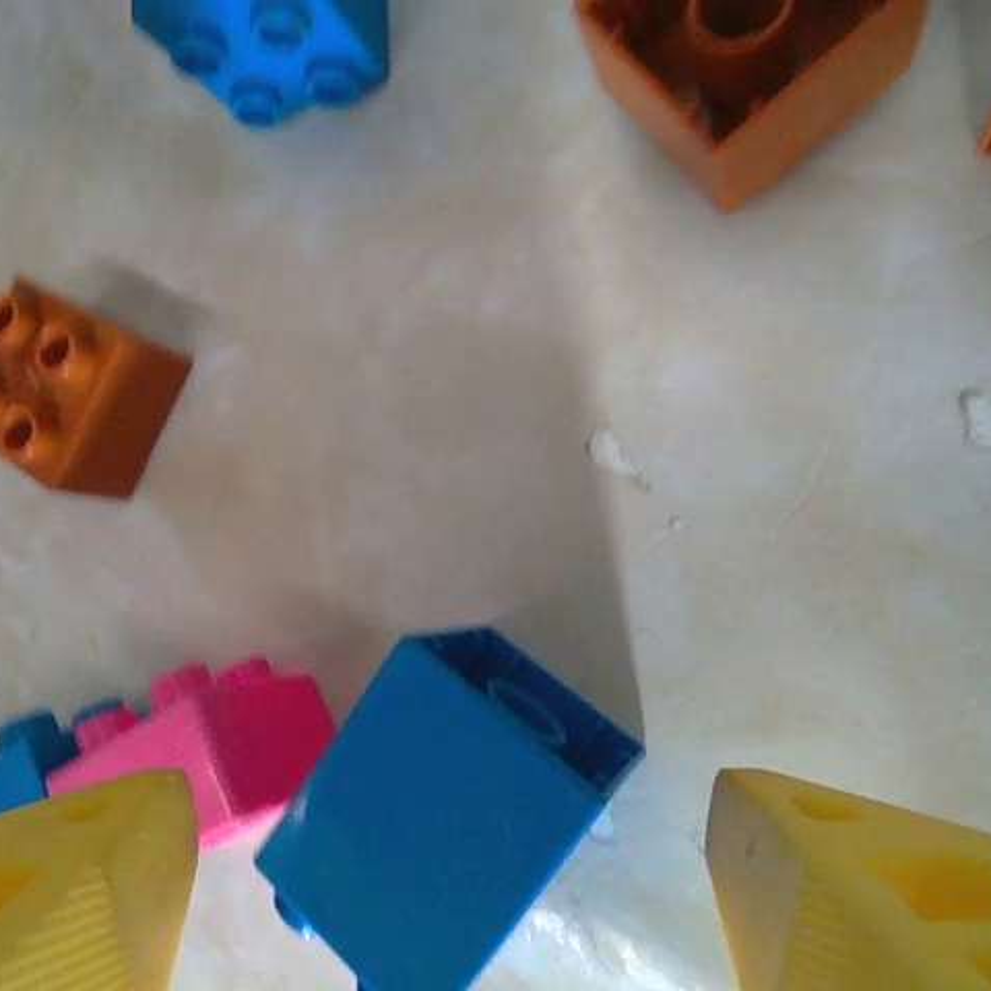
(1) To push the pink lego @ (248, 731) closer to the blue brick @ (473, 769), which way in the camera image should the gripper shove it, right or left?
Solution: right
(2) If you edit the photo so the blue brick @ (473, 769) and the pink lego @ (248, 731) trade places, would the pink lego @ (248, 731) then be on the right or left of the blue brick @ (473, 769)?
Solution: right
